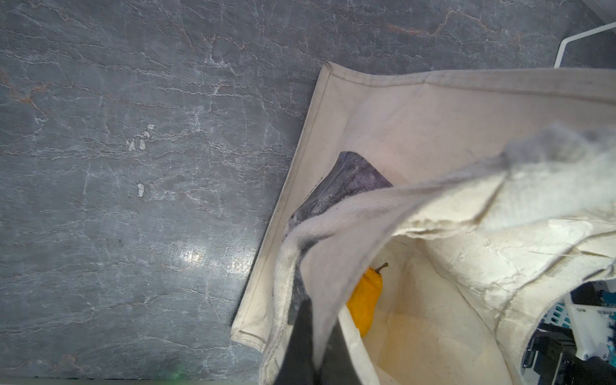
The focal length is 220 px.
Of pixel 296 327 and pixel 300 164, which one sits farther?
pixel 300 164

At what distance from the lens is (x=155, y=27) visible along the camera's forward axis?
22.8cm

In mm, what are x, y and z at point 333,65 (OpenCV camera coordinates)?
(28, -147, 275)

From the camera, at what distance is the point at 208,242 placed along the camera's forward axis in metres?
0.276

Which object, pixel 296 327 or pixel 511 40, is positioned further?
pixel 511 40

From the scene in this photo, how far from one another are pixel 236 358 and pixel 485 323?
1.089ft

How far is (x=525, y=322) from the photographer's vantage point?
243 mm

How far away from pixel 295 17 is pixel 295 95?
0.275 feet

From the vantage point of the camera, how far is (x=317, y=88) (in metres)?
0.279

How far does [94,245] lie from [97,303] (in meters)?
0.067

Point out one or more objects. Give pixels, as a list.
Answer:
- bag [417,127]

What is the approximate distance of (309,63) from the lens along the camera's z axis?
273mm

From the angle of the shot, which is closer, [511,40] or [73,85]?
[73,85]

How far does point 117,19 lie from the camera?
220 millimetres

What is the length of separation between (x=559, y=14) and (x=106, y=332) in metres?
0.804

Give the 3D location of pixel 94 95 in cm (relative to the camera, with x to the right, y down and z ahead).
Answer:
(-22.6, -9.2, 22.4)

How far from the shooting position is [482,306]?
0.274 metres

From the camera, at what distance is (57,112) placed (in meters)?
0.219
